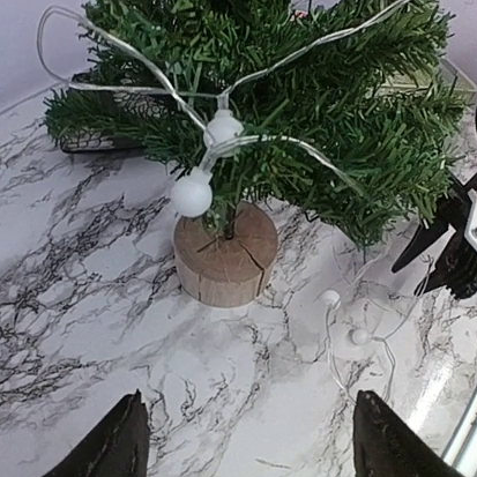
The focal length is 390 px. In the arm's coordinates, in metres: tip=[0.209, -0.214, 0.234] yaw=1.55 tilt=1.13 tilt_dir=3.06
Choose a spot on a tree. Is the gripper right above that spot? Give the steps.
Tree: pixel (211, 29)
Where the gripper would land: (218, 461)
Error right in the picture: about -0.018 m
Error up in the picture: about 0.136 m
Picture right, in the arm's axes = (cos(yaw), sin(yaw)) = (cos(1.55), sin(1.55)) = (0.021, 1.000)
Picture up, in the arm's axes = (-sin(yaw), cos(yaw)) = (-1.000, 0.021)
Move = error right * picture right + error up * picture up = -0.018 * (0.021, 1.000) + 0.136 * (-1.000, 0.021) = (-0.136, -0.015) m
Target = tip + move = (0.209, -0.214) + (-0.136, -0.015) = (0.073, -0.229) m
Length of the move = sqrt((-0.136)^2 + (-0.015)^2) = 0.137 m
Lined up (within 0.02 m)? 0.137 >= 0.02, so no
